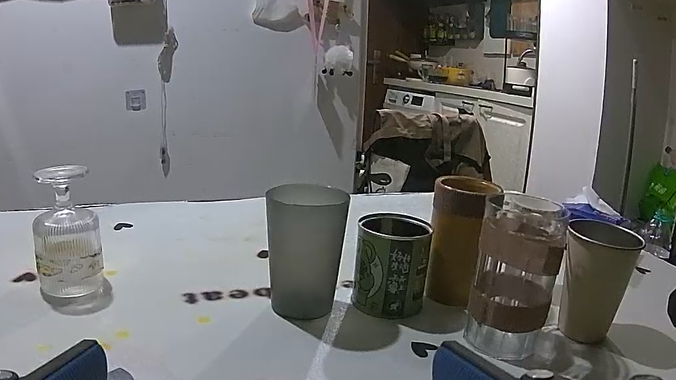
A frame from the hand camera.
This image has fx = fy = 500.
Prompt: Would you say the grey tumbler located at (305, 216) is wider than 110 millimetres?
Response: No

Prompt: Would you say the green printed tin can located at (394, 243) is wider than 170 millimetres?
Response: No

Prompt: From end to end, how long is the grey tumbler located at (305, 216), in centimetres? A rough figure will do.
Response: 13 centimetres

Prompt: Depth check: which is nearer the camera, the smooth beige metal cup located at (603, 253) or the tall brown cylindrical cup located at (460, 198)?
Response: The smooth beige metal cup

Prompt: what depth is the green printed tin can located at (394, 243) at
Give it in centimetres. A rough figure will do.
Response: 43 centimetres

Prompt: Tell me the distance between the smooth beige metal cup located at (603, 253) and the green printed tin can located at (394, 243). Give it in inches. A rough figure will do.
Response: 8 inches

